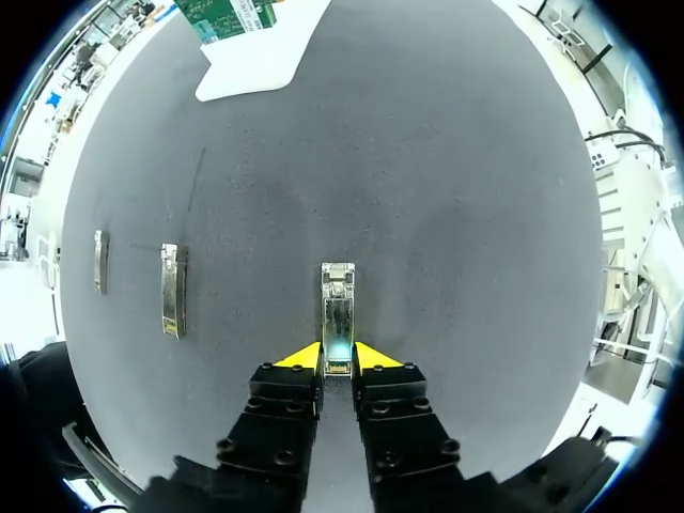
| grip width for the slim silver metal optical module (centimeters) | 1.5 |
| the slim silver metal optical module depth value (centimeters) | 10.4 |
